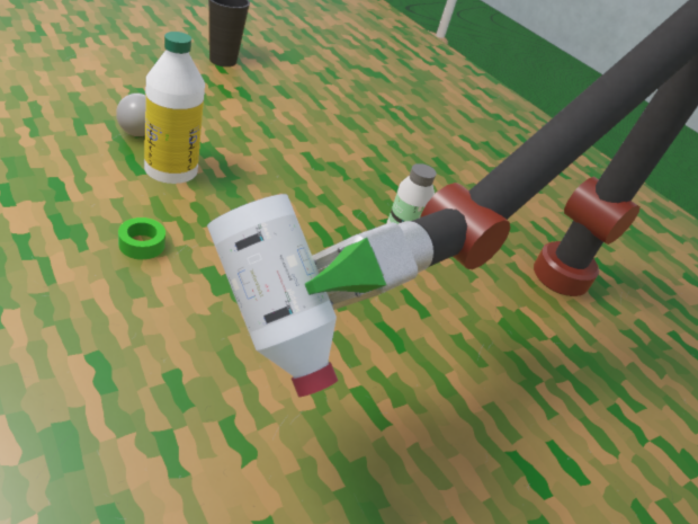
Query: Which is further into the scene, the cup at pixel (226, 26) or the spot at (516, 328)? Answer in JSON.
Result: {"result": "cup at pixel (226, 26)"}
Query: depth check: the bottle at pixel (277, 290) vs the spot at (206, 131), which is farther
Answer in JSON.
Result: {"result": "spot at (206, 131)"}
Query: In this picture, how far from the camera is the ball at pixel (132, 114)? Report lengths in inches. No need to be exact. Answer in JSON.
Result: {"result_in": 31}
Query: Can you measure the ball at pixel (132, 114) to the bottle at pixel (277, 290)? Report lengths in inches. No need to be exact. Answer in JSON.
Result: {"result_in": 20}
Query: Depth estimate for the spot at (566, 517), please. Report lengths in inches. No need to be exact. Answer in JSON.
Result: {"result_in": 22}
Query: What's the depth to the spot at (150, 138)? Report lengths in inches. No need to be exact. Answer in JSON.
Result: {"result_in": 29}
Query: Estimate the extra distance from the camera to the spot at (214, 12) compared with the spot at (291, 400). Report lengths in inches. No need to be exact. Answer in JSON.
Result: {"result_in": 16}
